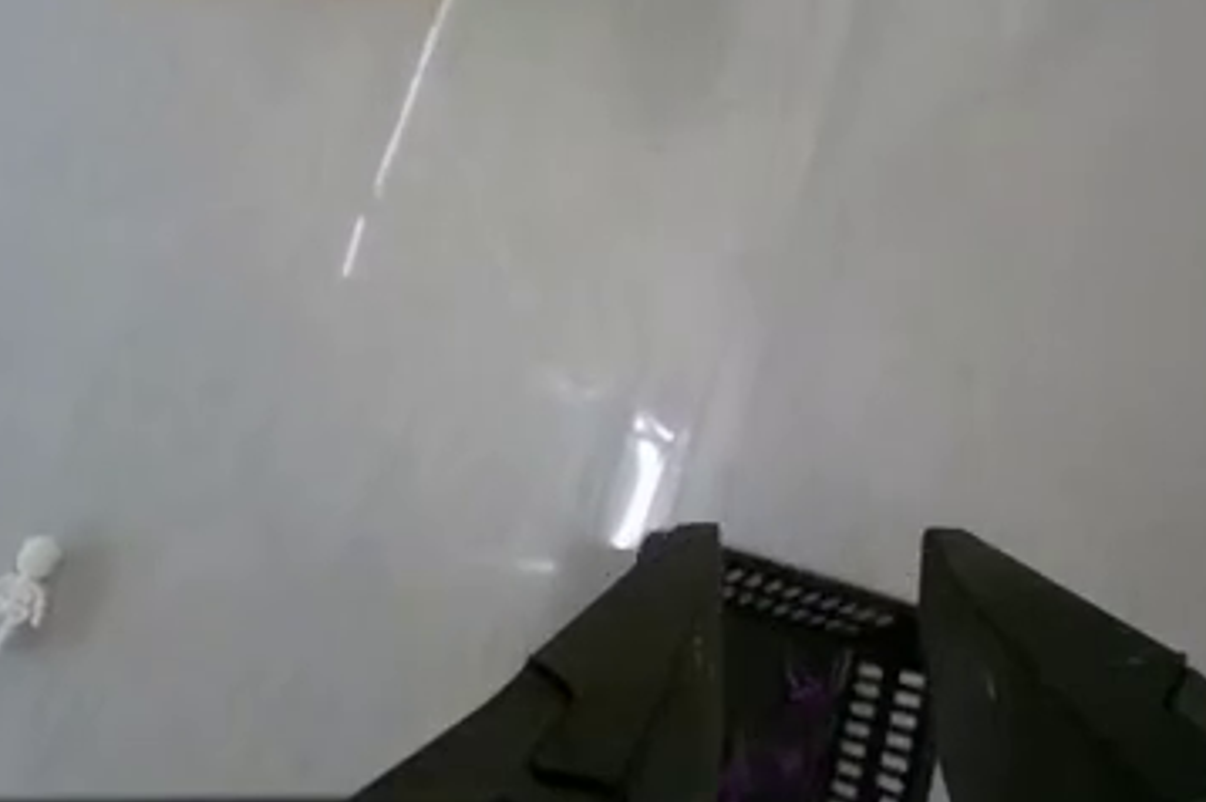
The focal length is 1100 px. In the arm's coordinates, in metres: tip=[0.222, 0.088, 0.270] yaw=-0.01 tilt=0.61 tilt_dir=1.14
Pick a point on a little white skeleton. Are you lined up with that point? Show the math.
Little white skeleton: pixel (18, 594)
Spot straight below the gripper: (537, 600)
Gap right in the image ~ -0.154 m
Gap up in the image ~ 0.001 m
Image right, in the arm's axes = (cos(yaw), sin(yaw)) = (cos(-0.01), sin(-0.01)) = (1.000, -0.010)
Image up, in the arm's axes = (-sin(yaw), cos(yaw)) = (0.010, 1.000)
Move = gap right * image right + gap up * image up = -0.154 * (1.000, -0.010) + 0.001 * (0.010, 1.000) = (-0.154, 0.003) m
Target = tip + move = (0.222, 0.088) + (-0.154, 0.003) = (0.068, 0.091) m
Distance to move = sqrt((-0.154)**2 + 0.003**2) = 0.154 m
Lined up (within 0.02 m)? 0.154 >= 0.02, so no
